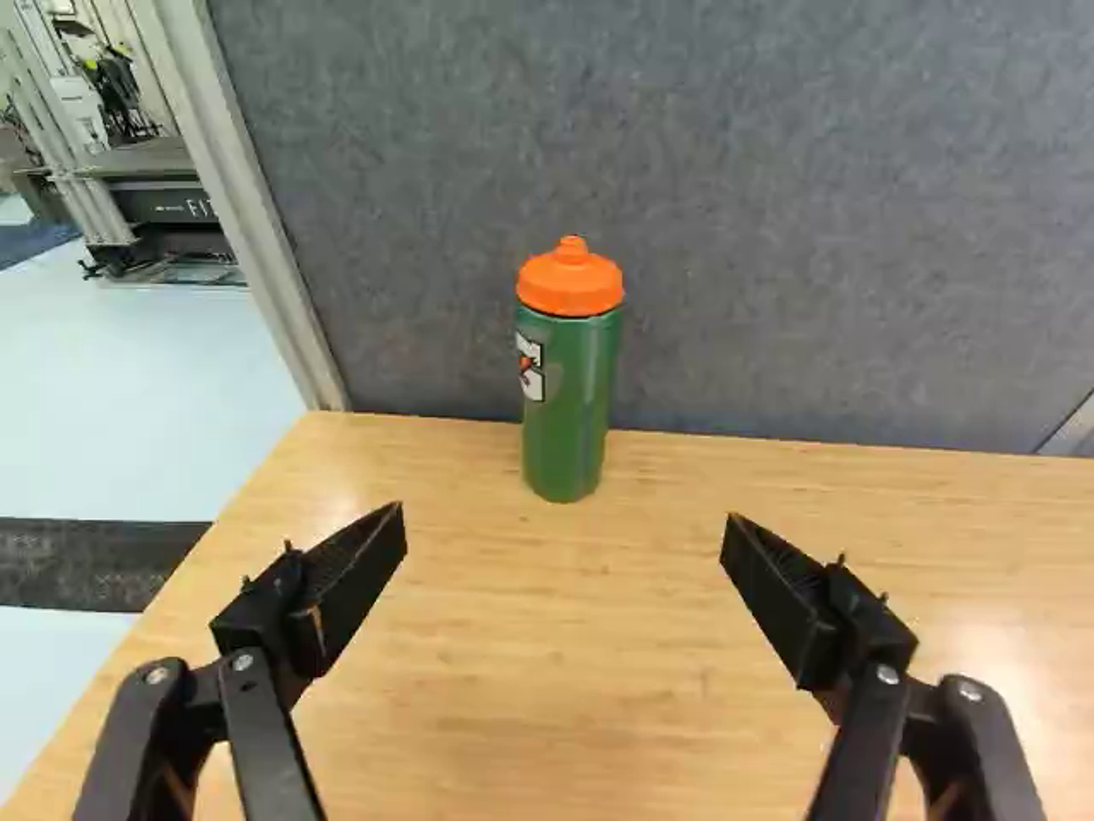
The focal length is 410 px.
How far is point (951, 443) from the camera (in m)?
0.470
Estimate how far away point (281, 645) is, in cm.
10.8
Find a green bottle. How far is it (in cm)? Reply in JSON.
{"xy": [568, 286], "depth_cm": 24.9}
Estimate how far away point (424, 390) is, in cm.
46.5
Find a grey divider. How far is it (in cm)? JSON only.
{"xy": [838, 192], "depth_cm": 31.7}
